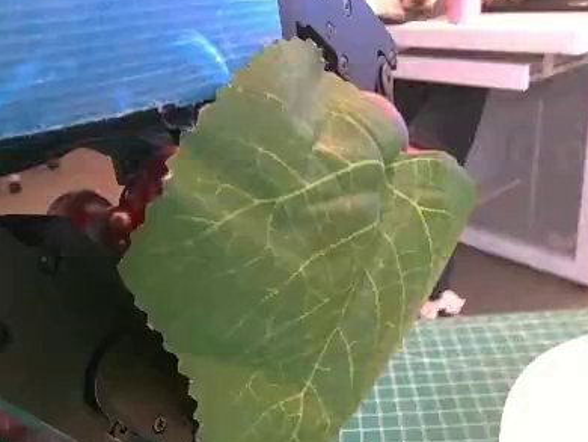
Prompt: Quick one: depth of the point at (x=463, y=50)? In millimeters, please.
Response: 1563 mm from the camera.

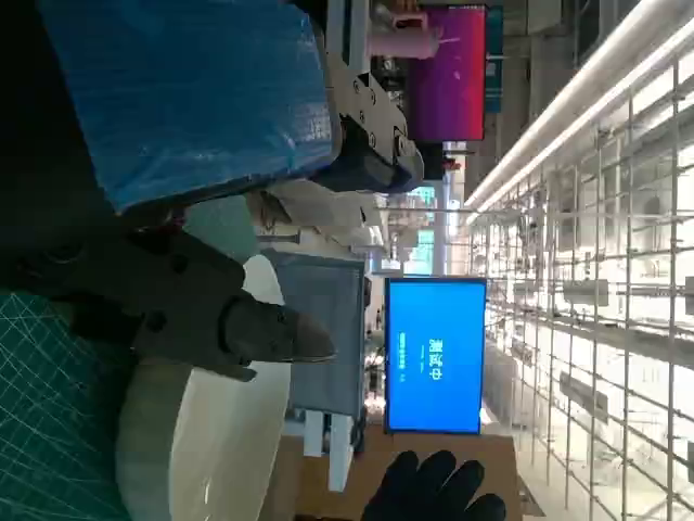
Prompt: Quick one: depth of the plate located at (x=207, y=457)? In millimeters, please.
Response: 417 mm from the camera.

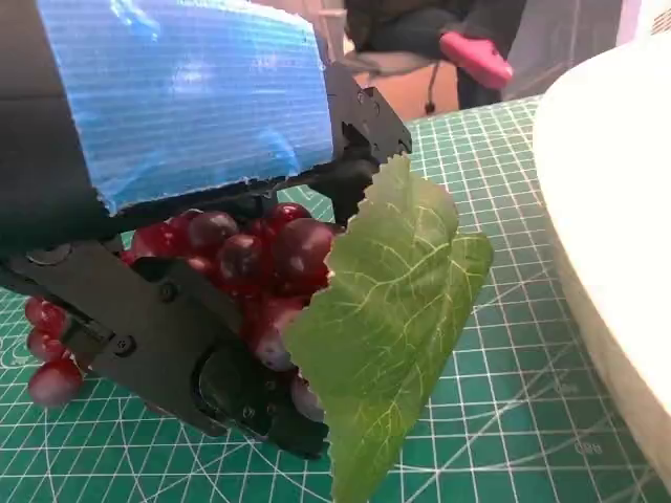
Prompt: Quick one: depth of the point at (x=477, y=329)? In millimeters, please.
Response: 190 mm from the camera.

